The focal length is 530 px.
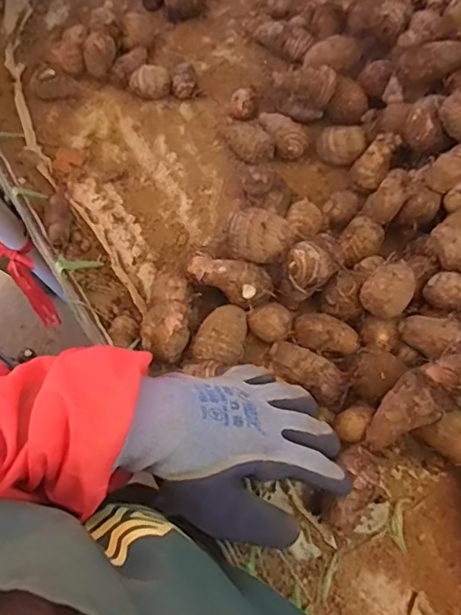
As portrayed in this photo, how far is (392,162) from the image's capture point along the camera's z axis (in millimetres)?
527

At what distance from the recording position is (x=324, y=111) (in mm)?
565

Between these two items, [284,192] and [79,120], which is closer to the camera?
[284,192]

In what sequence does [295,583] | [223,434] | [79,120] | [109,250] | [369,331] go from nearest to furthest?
1. [223,434]
2. [295,583]
3. [369,331]
4. [109,250]
5. [79,120]

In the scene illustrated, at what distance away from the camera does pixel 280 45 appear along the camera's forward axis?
0.60 metres

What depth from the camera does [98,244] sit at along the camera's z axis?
506 mm

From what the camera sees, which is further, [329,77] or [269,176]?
[329,77]

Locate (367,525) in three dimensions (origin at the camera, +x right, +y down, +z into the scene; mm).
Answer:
(106, 167, 415)

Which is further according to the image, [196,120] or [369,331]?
[196,120]

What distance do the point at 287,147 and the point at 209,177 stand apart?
0.09 metres

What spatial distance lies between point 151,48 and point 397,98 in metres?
0.30

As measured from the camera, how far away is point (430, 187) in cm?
47.2

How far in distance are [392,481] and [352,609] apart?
0.10 meters

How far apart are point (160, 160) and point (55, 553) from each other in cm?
43.3

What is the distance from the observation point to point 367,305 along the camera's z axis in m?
0.44

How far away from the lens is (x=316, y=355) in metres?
0.44

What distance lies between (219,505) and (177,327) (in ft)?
0.49

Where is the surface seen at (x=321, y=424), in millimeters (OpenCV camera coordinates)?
(65, 83, 383)

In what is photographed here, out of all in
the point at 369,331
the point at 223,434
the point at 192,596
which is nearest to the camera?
the point at 192,596

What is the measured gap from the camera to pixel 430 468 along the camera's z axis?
17.09 inches

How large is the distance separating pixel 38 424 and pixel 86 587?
0.12m

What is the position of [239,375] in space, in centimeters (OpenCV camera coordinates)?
(0.7, 4.9, 39.0)

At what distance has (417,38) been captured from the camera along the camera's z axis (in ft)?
1.63
